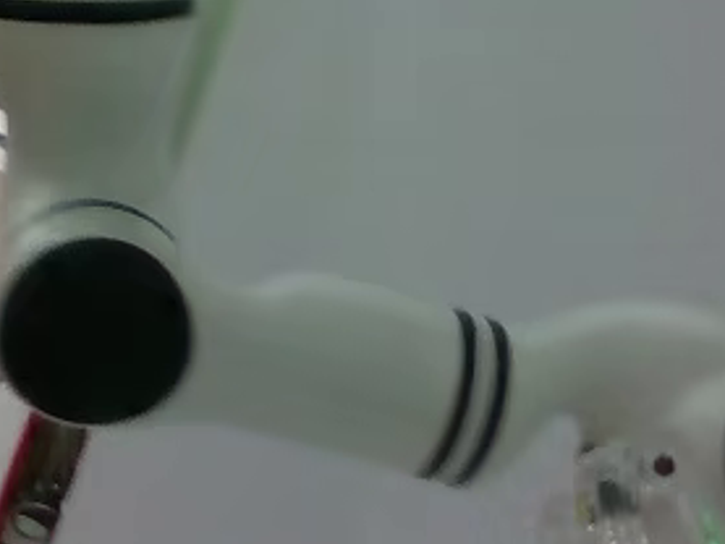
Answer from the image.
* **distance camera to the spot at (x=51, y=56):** 18in
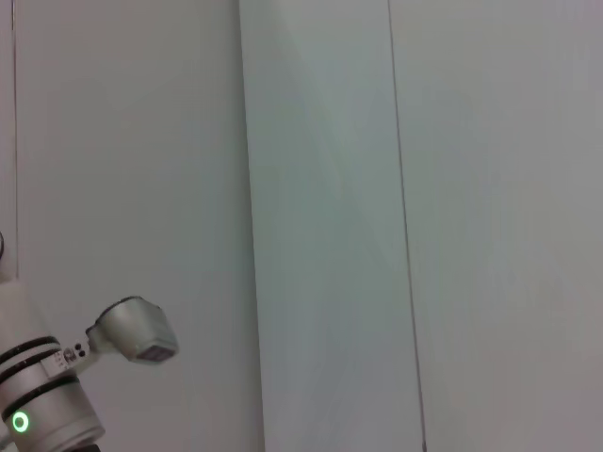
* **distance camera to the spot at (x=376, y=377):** 28in
